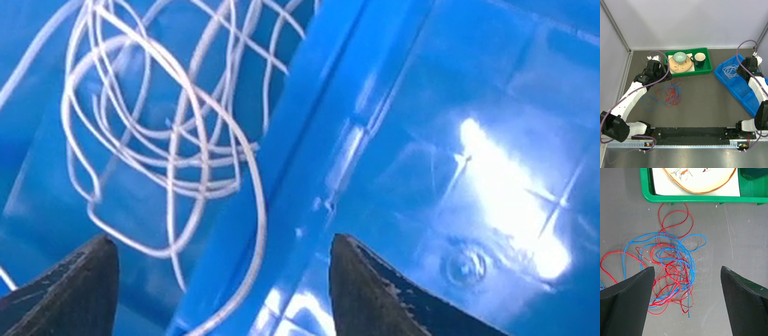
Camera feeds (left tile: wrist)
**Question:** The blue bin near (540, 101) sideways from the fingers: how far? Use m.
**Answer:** right: 0.131 metres

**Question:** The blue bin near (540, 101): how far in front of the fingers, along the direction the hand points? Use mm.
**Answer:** approximately 99 millimetres

